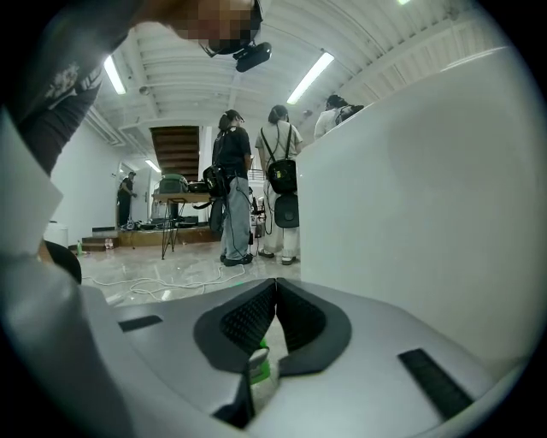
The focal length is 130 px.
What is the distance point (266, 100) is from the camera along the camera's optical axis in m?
2.264

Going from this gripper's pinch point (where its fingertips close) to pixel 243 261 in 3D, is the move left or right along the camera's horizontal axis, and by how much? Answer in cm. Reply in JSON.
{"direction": "left", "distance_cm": 29.4}

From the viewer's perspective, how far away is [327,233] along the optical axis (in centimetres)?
23.6

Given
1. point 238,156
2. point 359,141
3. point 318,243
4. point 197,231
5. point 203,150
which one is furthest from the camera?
point 203,150

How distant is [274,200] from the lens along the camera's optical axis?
3.613ft

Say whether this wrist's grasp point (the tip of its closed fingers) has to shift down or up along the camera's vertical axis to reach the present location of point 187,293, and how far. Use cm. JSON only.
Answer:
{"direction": "down", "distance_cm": 41.3}

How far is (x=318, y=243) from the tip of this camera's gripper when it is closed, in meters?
0.180

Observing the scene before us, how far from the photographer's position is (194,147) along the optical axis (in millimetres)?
3005

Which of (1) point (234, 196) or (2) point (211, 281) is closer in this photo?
(2) point (211, 281)

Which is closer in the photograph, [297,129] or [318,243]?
[318,243]

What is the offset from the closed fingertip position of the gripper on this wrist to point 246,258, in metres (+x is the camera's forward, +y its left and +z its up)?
(1.054, 0.267, -0.349)

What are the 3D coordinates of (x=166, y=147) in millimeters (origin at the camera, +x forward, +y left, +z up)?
(2671, 3001, 1867)

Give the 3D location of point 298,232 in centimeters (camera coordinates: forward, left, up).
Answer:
(110.5, -19.8, -14.3)

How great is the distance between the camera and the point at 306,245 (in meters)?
0.298

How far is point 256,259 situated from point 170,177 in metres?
1.363

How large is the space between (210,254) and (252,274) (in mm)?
860

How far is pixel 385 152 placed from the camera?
13.0 cm

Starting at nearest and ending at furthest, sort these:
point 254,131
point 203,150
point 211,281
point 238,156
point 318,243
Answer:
point 318,243, point 211,281, point 238,156, point 203,150, point 254,131

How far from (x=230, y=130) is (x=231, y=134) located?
5.5cm

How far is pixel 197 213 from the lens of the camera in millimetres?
3141

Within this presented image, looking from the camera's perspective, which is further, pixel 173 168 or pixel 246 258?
pixel 173 168

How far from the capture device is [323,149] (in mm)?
229

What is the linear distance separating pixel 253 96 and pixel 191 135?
1923 millimetres

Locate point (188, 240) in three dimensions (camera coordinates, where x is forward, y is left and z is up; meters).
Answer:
(2.183, 1.672, -0.480)

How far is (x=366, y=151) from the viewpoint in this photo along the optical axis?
15.4 cm

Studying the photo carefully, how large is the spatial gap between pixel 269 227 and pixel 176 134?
3640mm

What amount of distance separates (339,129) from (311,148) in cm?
7.8
